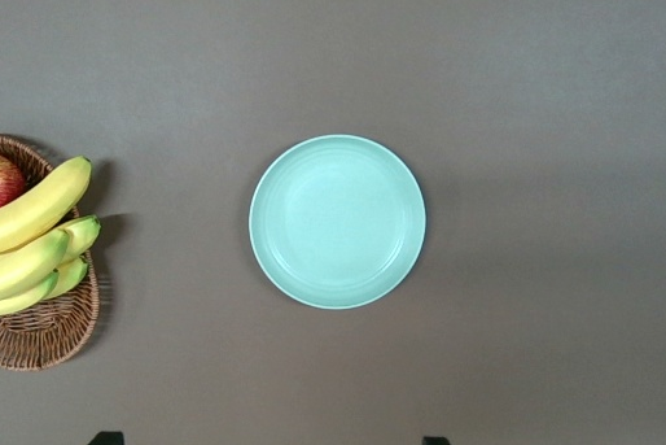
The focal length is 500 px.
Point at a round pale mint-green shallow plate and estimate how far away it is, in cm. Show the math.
Location: (337, 209)
Edges: (249, 221), (425, 221)
Apparent span = 425 - 249 = 176 px
Actual span ~ 20.0 cm
Distance = focal length * actual span / apparent span = 500 * 20.0 / 176 = 56.8 cm
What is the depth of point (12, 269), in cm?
50.0
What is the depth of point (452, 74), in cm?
54.9
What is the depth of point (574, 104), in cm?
55.7
